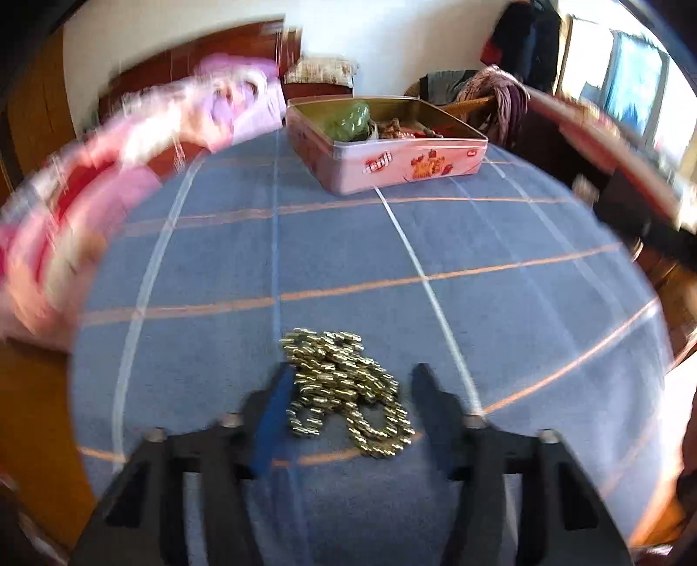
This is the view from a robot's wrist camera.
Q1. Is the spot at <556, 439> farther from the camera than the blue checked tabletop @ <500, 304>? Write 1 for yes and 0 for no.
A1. 0

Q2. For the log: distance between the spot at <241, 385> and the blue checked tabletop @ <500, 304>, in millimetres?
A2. 156mm.

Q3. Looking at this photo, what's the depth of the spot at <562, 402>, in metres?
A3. 0.111m.

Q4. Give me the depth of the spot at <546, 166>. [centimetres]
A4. 106.1cm.

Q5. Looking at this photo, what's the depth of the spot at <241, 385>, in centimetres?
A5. 11.3cm.

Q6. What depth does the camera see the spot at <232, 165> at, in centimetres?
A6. 23.2cm.

